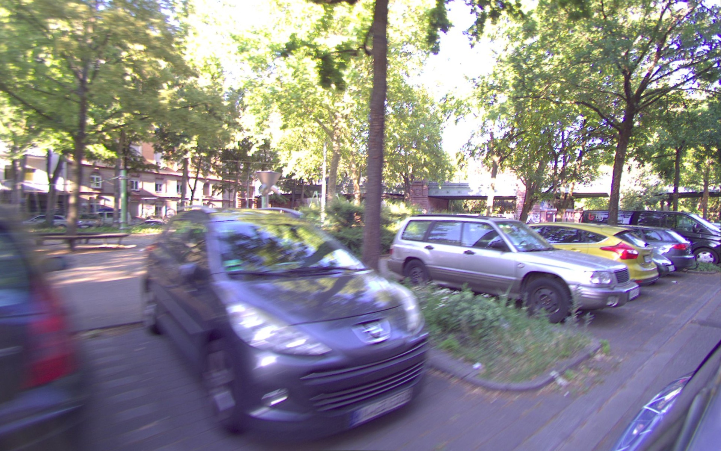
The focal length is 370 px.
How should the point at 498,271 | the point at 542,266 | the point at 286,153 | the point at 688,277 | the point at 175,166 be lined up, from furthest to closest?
the point at 175,166
the point at 286,153
the point at 688,277
the point at 498,271
the point at 542,266

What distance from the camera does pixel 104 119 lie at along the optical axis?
36.7 feet

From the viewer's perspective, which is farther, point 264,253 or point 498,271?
point 498,271

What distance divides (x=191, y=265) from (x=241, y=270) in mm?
1000

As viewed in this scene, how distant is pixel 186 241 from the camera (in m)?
3.81

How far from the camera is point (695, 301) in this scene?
7.07 metres

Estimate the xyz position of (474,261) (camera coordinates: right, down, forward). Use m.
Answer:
(2.07, 0.67, 6.48)

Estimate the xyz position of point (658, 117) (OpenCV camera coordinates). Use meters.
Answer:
(14.58, -4.82, 17.94)

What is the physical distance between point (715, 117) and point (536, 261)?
20697mm

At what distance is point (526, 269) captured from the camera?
5.78 meters

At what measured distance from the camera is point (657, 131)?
19.0 m

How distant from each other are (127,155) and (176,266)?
39.1m

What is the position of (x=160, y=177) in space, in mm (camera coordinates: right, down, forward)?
(-25106, -5401, 48060)

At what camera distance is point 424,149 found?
29.7 meters

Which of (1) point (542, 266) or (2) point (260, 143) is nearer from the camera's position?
(1) point (542, 266)

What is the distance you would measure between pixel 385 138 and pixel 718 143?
2758 cm

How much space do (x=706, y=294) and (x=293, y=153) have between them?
29.9 metres

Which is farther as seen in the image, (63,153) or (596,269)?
(63,153)

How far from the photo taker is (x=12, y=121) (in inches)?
676

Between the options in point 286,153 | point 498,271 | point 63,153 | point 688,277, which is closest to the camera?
point 498,271

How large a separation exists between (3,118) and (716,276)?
93.1ft

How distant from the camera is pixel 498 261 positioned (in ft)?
20.2

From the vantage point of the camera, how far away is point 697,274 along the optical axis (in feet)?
35.1
